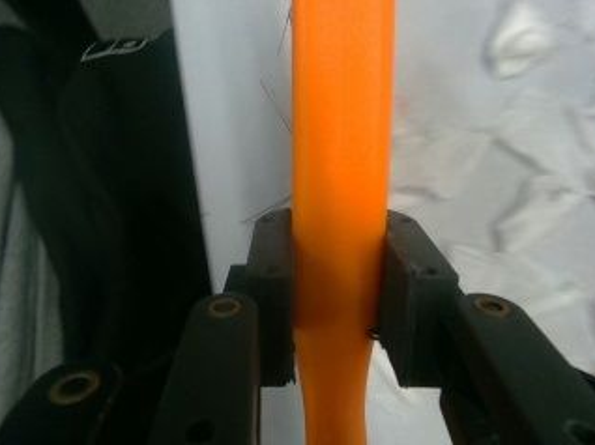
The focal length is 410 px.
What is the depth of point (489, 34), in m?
0.200
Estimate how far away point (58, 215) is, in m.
0.278
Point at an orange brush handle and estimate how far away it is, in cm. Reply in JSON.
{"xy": [343, 28], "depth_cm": 8.2}
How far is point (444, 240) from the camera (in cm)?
18.4
